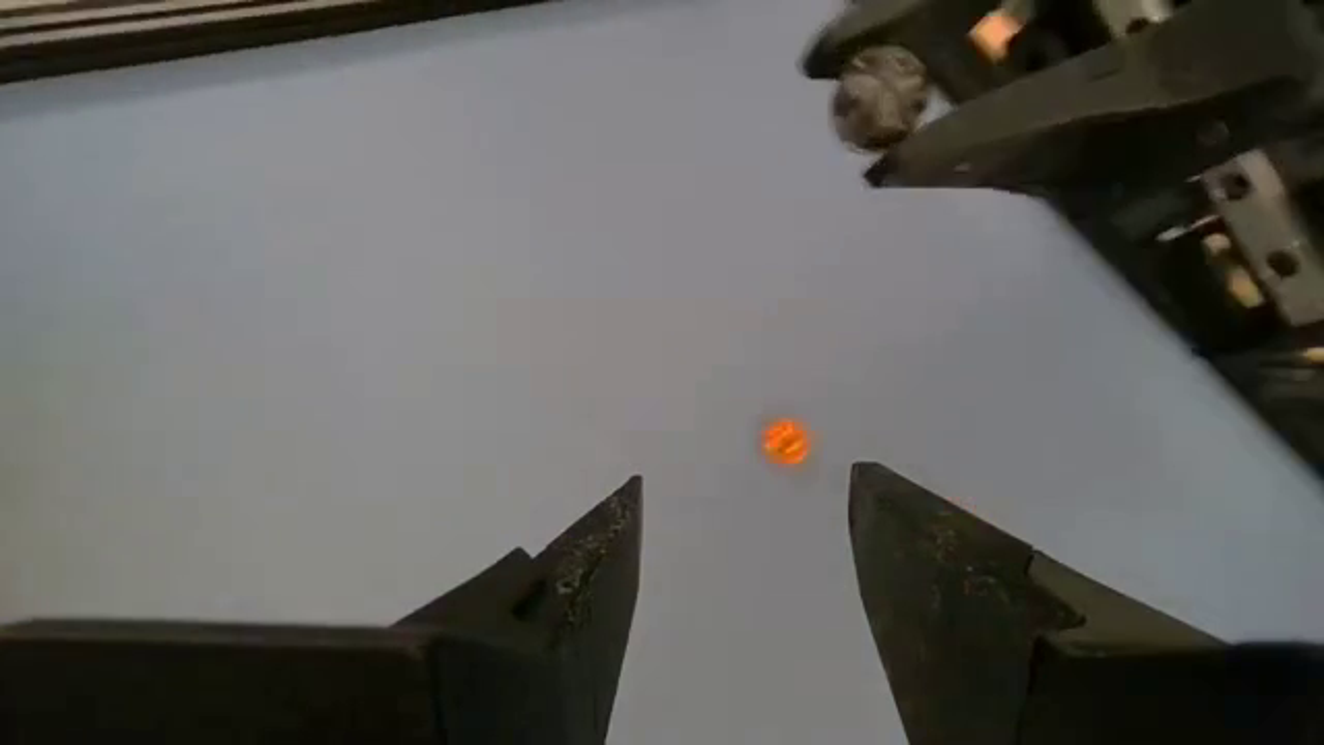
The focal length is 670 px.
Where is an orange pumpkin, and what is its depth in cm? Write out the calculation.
Position in the image: (783, 441)
Opposite edges: (760, 442), (811, 442)
Size in pixels = 811 - 760 = 51 px
Physical size ≈ 2.9 cm
Depth = focal length * physical size / size in pixels = 670 * 2.9 / 51 = 38.1 cm
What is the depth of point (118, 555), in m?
0.254
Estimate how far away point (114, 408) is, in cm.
27.8
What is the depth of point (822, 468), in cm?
35.6
